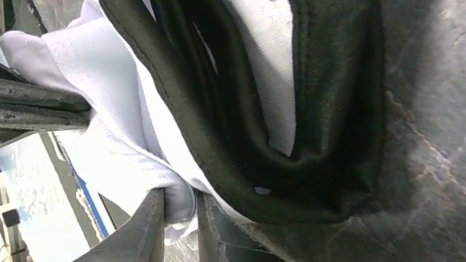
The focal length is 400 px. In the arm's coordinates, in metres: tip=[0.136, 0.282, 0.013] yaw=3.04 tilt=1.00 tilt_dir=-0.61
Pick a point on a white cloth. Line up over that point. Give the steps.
White cloth: pixel (130, 155)
Spot straight below the gripper: (201, 188)
Gap right in the picture ≈ -0.006 m
Gap up in the picture ≈ 0.020 m
Picture right, in the arm's axes = (cos(yaw), sin(yaw)) = (cos(3.04), sin(3.04)) = (-0.995, 0.101)
Picture up, in the arm's axes = (-sin(yaw), cos(yaw)) = (-0.101, -0.995)
Move = gap right × picture right + gap up × picture up = -0.006 × (-0.995, 0.101) + 0.020 × (-0.101, -0.995) = (0.004, -0.021) m
Target = tip + move = (0.136, 0.282) + (0.004, -0.021) = (0.140, 0.261) m
Length of the move = √(0.004² + (-0.021)²) = 0.021 m
Already lined up (within 0.02 m)? 0.021 ≥ 0.02, so no
